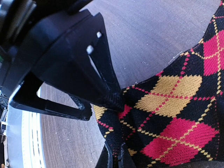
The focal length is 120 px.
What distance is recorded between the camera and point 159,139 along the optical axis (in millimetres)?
76

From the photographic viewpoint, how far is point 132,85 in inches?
4.27

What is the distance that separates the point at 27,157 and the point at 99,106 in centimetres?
27.2

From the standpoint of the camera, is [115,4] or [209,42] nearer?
[209,42]

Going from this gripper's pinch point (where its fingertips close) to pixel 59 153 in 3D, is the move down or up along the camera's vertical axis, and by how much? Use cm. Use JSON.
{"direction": "down", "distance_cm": 4.6}

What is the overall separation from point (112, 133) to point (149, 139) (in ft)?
0.095

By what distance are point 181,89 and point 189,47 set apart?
46mm

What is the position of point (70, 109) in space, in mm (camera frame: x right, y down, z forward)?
(-38, 23, 99)

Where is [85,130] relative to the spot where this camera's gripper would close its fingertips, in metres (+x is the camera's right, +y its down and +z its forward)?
(-0.033, -0.001, 0.034)

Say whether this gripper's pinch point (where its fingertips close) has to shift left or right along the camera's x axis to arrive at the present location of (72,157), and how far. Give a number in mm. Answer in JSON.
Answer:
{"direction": "left", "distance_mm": 53}

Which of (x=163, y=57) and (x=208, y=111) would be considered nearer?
(x=208, y=111)

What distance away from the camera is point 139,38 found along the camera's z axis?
0.428 ft

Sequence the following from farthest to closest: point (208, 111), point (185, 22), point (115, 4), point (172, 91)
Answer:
point (115, 4), point (185, 22), point (172, 91), point (208, 111)

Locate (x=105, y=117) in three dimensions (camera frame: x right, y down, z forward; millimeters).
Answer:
(-7, 27, 91)

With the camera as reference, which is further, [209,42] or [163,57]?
[163,57]

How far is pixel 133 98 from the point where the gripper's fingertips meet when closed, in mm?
45

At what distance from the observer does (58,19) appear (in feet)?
0.120

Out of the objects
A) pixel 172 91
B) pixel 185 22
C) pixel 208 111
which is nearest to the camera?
pixel 208 111

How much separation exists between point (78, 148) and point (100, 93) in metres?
0.098

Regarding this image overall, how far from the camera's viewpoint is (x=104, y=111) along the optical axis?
94 mm

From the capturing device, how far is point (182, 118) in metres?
0.071

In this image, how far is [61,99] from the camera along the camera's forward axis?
0.176 m

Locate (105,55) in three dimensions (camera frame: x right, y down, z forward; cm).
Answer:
(-0.6, -2.1, 8.9)

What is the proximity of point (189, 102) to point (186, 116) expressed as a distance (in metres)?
0.010

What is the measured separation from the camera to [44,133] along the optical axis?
174 millimetres

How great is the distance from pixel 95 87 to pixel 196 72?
0.237 ft

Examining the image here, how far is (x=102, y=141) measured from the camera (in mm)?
109
